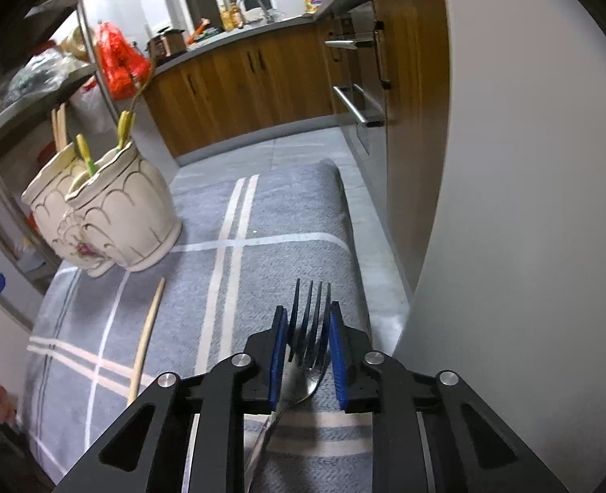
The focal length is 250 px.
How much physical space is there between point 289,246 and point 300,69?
1.49m

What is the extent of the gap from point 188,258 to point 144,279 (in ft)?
0.16

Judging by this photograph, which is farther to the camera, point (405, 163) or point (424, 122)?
point (405, 163)

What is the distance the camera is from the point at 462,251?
0.10 metres

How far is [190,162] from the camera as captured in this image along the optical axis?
5.381 ft

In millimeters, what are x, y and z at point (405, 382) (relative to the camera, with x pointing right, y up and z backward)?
(31, -42, -63)

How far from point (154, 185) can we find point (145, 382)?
0.494 ft

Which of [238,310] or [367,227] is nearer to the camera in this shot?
[238,310]

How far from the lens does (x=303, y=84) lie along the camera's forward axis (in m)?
1.29

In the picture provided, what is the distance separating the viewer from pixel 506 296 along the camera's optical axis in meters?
0.07

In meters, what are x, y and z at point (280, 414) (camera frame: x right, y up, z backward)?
(-0.011, -0.081, -0.099)

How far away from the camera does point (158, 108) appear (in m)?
1.27

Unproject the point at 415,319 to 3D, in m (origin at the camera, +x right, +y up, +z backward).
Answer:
(0.098, -0.063, -0.193)

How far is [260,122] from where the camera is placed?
147.4 cm

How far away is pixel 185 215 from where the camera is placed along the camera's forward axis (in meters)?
0.23

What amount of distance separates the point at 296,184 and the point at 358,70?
610 millimetres

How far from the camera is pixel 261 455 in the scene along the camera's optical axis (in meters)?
0.09

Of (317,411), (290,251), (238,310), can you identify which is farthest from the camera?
(290,251)

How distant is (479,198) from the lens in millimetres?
79

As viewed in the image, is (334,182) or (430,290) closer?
(430,290)

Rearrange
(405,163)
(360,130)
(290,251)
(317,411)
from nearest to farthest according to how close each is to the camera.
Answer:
(317,411) < (290,251) < (405,163) < (360,130)

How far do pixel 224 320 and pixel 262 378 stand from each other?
0.256ft

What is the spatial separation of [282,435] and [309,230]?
13.4cm
